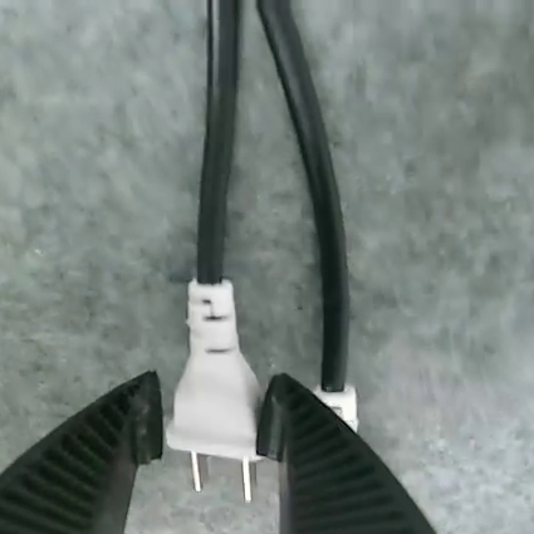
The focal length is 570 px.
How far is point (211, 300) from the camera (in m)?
0.124
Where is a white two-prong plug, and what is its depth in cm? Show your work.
Location: (215, 400)
Edge pixels: (176, 388), (260, 391)
Span in the image = √((260 - 176)² + (391 - 388)²) = 84 px
Real span ≈ 1.9 cm
Depth = focal length · real span / span in the image = 570 · 1.9 / 84 = 12.9 cm
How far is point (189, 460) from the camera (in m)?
0.152
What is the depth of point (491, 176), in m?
0.121
